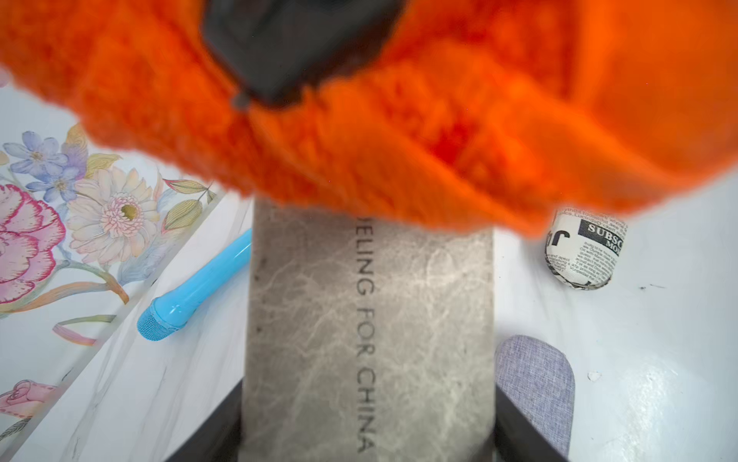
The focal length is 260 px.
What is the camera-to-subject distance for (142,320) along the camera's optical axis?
32.0 centimetres

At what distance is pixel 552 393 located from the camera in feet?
0.664

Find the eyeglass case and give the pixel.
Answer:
(371,320)

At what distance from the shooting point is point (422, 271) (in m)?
0.067

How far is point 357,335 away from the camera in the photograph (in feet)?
0.216

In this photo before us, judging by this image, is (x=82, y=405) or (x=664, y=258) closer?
(x=664, y=258)

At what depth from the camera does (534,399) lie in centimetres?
20.2

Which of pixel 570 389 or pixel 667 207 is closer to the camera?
pixel 570 389

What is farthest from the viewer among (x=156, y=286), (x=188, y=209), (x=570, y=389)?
(x=188, y=209)

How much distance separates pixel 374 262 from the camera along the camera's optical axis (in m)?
0.066

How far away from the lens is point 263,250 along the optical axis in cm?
6.5

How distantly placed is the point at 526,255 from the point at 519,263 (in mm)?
12

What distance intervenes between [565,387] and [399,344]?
22.3 centimetres

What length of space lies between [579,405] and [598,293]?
0.321 ft

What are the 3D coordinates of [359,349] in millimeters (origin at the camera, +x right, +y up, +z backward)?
(-2, -29, -66)

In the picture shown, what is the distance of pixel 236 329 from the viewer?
33.4 centimetres

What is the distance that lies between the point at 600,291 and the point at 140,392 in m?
0.543

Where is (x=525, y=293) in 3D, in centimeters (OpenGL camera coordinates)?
(16.5, -6.5, -26.7)
